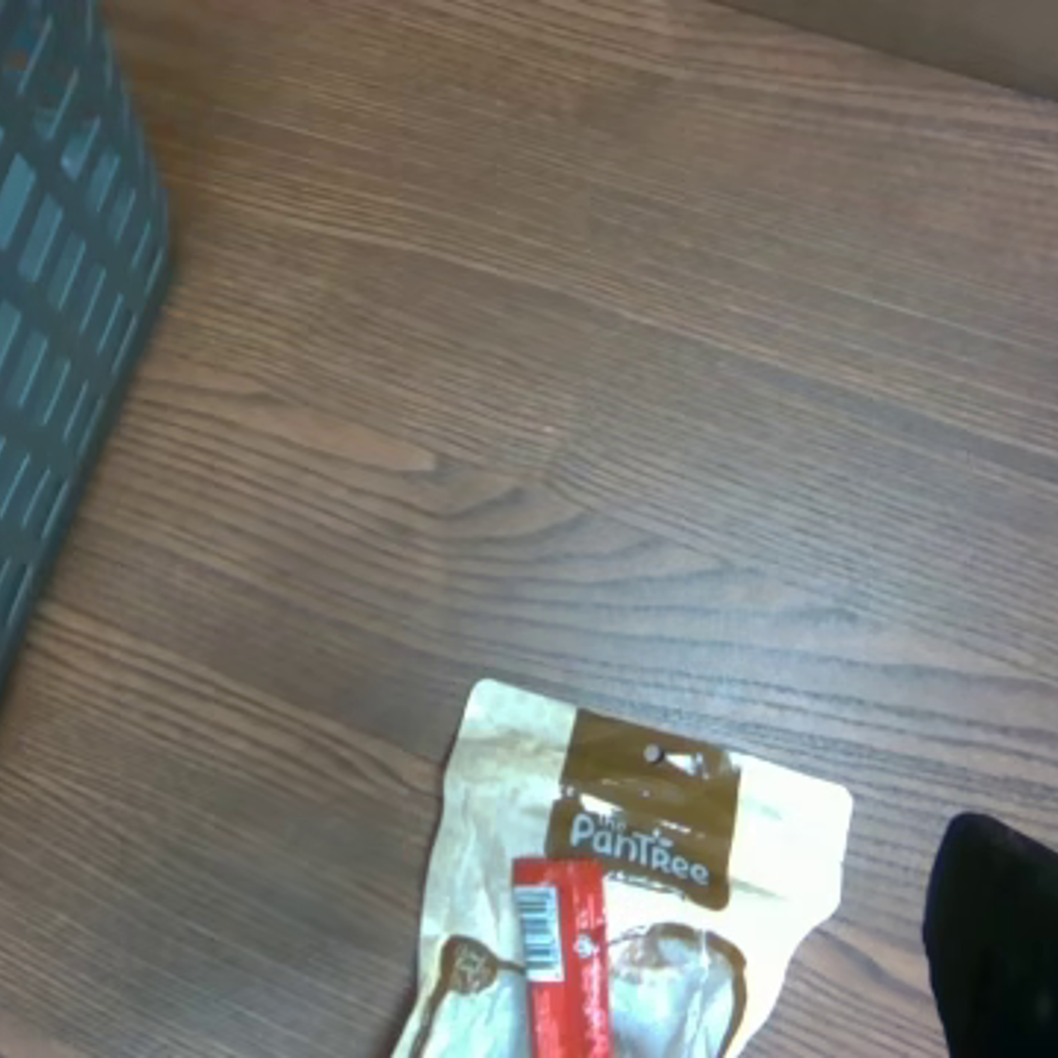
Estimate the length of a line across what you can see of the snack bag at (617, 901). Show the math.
True span ≈ 14.5 cm
Endpoints: (429, 866), (804, 936)
Span in pixels = √((804 − 429)² + (936 − 866)²) = 381 px
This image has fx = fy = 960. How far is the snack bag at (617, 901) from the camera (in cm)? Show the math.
Depth = focal length × true span ÷ span in pixels = 960 × 14.5 ÷ 381 = 36.5 cm
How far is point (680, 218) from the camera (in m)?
0.431
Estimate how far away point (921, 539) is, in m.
0.397
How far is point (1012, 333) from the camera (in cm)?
41.0
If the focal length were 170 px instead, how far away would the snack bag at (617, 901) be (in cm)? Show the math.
Depth = focal length × true span ÷ span in pixels = 170 × 14.5 ÷ 381 = 6.5 cm
